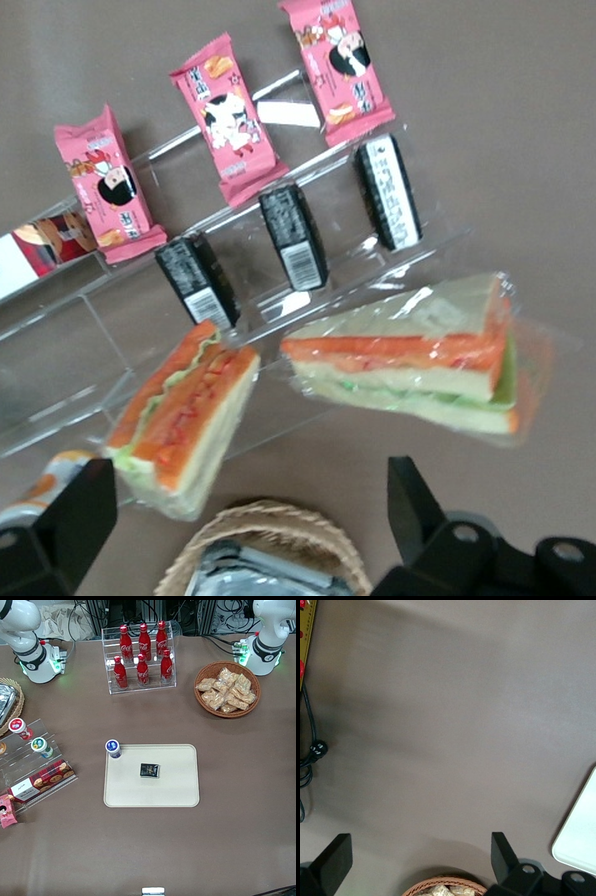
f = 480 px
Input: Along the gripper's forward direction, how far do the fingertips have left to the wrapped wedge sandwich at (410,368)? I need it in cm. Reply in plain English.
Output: Around 9.6 centimetres forward.
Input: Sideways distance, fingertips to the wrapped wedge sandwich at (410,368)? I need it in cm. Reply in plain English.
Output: Approximately 7.4 centimetres right.
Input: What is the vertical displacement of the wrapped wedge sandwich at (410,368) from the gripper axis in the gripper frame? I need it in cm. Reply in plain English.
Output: 0.5 centimetres up in the tool frame.
